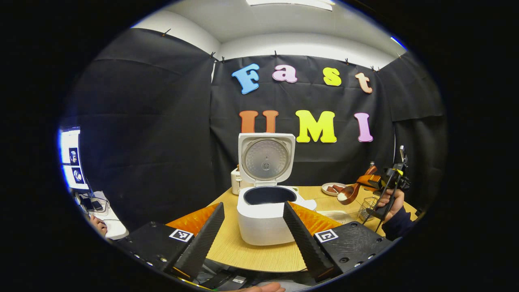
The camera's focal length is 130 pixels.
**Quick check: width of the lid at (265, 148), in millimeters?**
Approximately 216 millimeters.

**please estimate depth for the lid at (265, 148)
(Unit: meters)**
It's about 0.490 meters away.

